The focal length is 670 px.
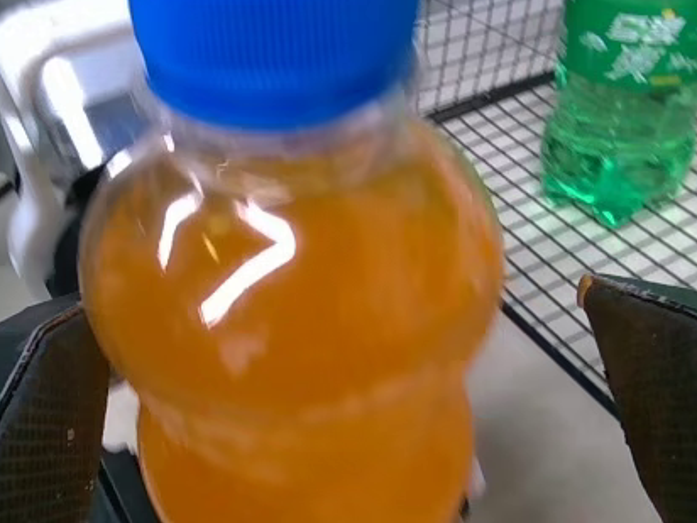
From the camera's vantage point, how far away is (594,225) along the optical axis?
0.984 ft

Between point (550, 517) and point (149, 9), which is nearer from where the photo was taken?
point (149, 9)

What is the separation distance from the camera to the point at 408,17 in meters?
0.07

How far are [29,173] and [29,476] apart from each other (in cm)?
8.7

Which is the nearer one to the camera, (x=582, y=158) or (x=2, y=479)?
(x=2, y=479)

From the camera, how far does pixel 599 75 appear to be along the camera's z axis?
0.843ft

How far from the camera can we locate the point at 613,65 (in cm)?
25.1

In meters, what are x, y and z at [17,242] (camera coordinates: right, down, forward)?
(-0.078, -0.004, 0.151)

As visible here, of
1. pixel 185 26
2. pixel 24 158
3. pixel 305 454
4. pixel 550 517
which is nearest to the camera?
pixel 185 26

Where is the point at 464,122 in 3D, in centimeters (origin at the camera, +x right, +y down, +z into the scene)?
(6.1, -7.3, 36.2)

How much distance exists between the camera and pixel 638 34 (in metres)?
0.24

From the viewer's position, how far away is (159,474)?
10.3 centimetres

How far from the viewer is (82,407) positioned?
3.19 inches

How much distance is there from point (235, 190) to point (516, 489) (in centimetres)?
16.2

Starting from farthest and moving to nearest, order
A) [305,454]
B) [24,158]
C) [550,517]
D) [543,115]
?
[543,115], [550,517], [24,158], [305,454]

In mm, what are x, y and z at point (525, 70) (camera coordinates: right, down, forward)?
(102, -111, 400)

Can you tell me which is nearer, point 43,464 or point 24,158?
point 43,464

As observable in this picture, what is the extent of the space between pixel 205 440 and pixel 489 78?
348mm

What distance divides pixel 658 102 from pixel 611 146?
0.02m

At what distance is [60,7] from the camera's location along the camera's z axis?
0.13 metres

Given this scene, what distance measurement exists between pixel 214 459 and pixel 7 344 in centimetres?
3.3

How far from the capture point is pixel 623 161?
27.5cm
